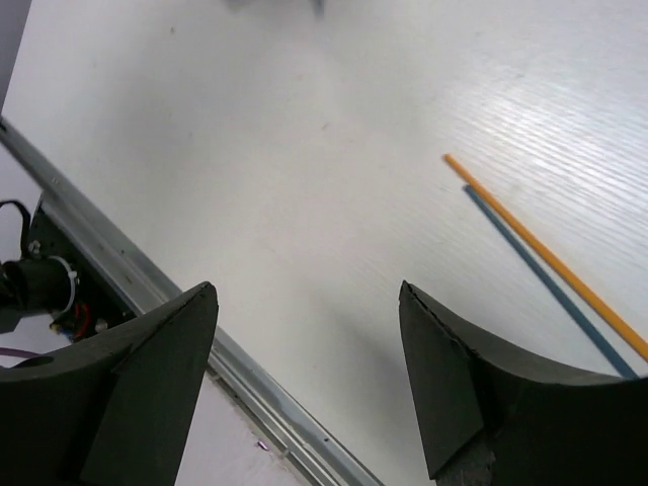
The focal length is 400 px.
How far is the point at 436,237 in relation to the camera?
0.902 feet

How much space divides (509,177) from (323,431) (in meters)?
0.240

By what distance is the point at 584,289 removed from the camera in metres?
0.236

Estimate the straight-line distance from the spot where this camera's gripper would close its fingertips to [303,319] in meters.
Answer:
0.182

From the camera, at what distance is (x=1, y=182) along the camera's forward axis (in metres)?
0.527

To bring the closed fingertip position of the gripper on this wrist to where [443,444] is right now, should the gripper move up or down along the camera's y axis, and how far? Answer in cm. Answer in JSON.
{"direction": "down", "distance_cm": 3.2}

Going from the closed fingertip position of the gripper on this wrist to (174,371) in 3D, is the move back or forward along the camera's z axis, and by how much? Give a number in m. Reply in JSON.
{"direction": "back", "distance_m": 0.040}

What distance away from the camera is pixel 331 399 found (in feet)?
1.042

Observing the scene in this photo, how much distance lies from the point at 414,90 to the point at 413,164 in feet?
0.170

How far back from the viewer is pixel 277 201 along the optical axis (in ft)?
1.093

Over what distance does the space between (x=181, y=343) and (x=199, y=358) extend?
0.77 inches

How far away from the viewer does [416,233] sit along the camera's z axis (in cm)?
28.1

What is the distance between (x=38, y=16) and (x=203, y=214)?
1.189ft

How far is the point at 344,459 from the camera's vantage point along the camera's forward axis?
31.6 cm

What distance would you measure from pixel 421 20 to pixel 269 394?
0.319 metres

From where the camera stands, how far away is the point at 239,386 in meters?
0.361

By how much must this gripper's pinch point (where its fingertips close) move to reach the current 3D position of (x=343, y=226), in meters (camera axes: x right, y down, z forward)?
(0.021, -0.034, 0.157)

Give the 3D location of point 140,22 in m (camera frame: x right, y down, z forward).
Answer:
(-0.189, -0.232, 0.402)

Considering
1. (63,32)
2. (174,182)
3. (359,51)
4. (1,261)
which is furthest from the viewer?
(1,261)

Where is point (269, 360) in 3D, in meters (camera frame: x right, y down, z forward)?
(-0.047, 0.097, 0.344)

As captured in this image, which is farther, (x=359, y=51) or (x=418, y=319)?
(x=359, y=51)

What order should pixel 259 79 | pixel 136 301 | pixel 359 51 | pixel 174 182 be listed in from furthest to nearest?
pixel 136 301 → pixel 174 182 → pixel 259 79 → pixel 359 51

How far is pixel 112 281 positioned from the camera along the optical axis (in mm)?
436

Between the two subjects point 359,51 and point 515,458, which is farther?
point 359,51

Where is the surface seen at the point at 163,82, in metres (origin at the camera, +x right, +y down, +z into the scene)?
(-0.159, -0.165, 0.389)

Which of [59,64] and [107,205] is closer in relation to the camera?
[107,205]

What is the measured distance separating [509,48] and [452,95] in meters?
0.043
